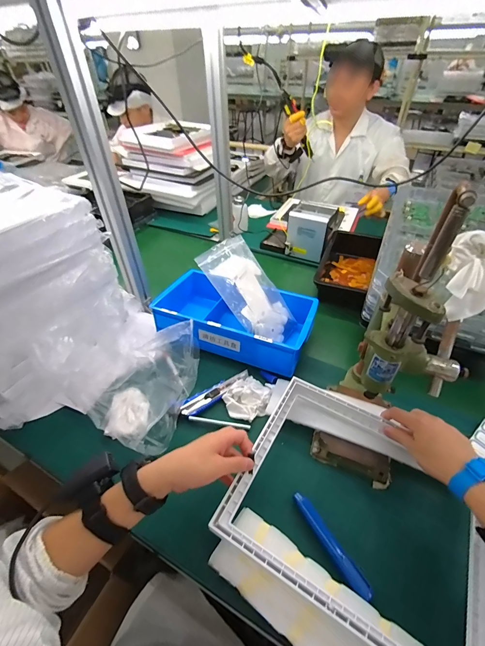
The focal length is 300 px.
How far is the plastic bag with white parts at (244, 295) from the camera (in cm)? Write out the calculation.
Edge pixels: (216, 244), (282, 342)
Real size across the line of sight ≈ 27.6 cm
Size in the image = √((282 - 216)² + (342 - 244)²) = 118 px
Distance from the camera = focal length × real size / size in the image = 300 × 27.6 / 118 = 70.2 cm
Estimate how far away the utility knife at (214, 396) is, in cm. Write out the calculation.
Edge pixels: (179, 414), (247, 376)
Real size across the line of sight ≈ 15.9 cm
Size in the image = √((247 - 179)² + (414 - 376)²) = 78 px
Distance from the camera = focal length × real size / size in the image = 300 × 15.9 / 78 = 61.2 cm
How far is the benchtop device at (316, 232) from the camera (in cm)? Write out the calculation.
Edge pixels: (319, 204), (303, 260)
Real size across the line of sight ≈ 18.9 cm
Size in the image = √((319 - 303)² + (260 - 204)²) = 58 px
Distance from the camera = focal length × real size / size in the image = 300 × 18.9 / 58 = 97.8 cm
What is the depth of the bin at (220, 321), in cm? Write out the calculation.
Edge pixels: (154, 299), (301, 350)
Real size across the line of sight ≈ 37.6 cm
Size in the image = √((301 - 154)² + (350 - 299)²) = 156 px
Distance from the camera = focal length × real size / size in the image = 300 × 37.6 / 156 = 72.3 cm
